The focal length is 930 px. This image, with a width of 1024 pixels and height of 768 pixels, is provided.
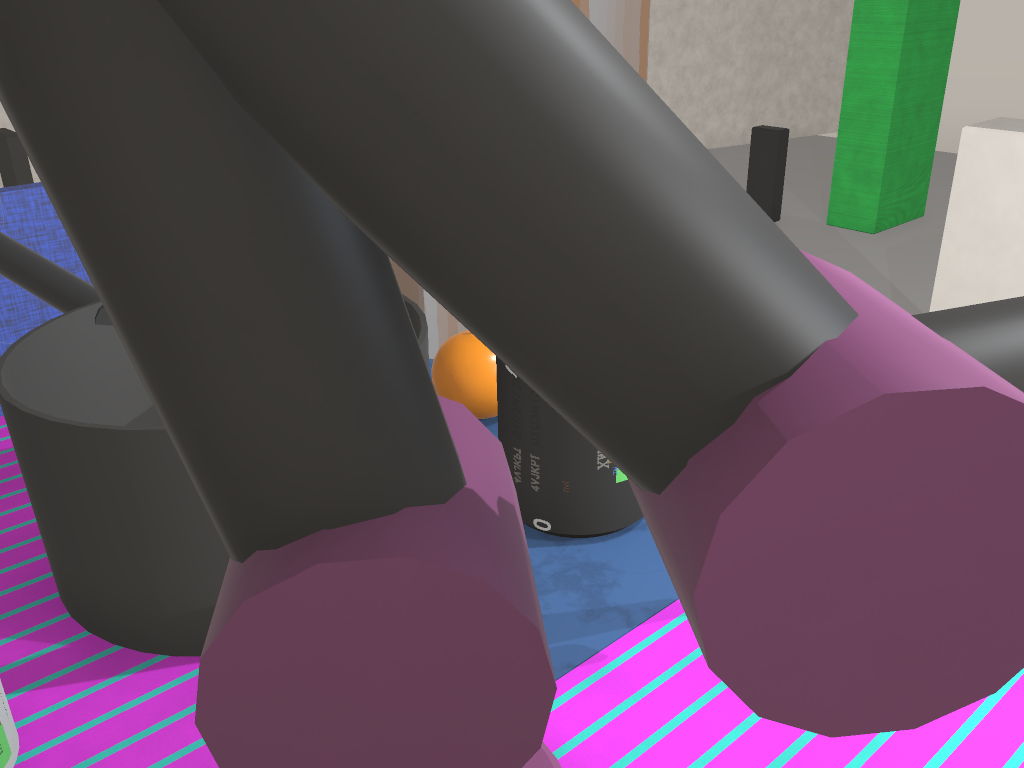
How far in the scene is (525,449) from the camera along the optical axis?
474 millimetres

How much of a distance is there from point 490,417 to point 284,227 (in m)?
0.43

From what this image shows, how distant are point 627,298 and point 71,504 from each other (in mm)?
304

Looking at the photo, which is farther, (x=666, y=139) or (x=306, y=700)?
(x=306, y=700)

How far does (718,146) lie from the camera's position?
481.3cm

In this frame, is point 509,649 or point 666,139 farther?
point 509,649

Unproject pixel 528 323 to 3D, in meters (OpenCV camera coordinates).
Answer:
(0.003, -0.012, 0.182)

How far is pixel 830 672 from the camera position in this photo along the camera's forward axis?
7.54 inches

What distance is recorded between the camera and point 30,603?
17.69 inches

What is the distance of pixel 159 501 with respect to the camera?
375 millimetres

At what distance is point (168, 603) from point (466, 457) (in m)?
0.21

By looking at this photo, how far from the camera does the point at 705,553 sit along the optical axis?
0.18 metres

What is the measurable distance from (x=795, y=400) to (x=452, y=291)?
0.07m

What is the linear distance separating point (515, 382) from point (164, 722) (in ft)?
0.71

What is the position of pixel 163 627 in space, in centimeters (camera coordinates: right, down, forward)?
(-15.2, 10.7, 40.5)

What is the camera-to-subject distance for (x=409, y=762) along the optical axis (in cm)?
22.4

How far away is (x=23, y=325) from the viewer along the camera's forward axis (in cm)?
81.7

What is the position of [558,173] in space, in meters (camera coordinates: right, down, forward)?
(0.008, -0.038, 0.168)

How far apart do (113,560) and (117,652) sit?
52mm

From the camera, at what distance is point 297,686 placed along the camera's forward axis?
211mm
